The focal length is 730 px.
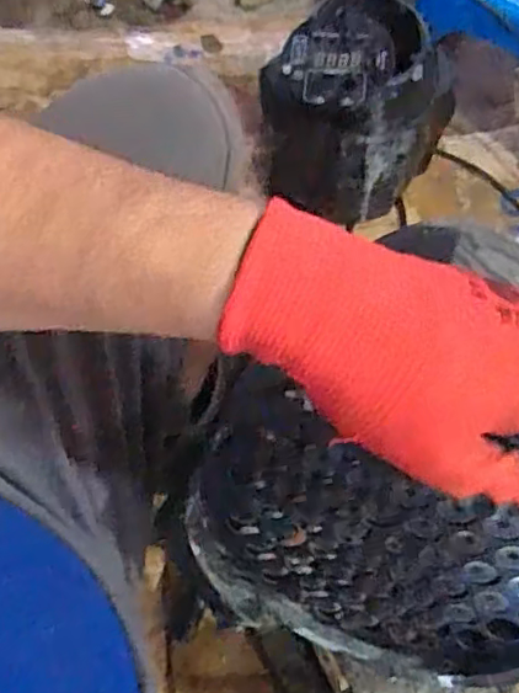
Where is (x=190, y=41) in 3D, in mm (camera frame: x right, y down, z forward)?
(-96, -443, 1076)

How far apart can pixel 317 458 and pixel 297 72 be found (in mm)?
555

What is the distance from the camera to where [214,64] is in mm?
1070

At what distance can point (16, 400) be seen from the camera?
0.406m

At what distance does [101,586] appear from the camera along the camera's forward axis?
368 mm

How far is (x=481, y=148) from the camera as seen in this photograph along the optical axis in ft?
3.310

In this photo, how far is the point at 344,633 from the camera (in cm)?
41.8

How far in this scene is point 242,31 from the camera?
1.080m

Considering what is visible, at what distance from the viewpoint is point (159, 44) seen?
1.079 metres

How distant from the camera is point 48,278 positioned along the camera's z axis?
248mm

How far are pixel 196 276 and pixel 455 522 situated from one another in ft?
0.585

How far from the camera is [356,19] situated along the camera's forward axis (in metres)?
0.760

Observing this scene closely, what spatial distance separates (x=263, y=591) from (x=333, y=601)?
4.0 centimetres

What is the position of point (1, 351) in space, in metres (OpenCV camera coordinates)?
(-0.135, 0.003, 0.403)

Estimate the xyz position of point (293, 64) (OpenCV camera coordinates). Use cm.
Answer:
(3.9, -29.8, 77.1)
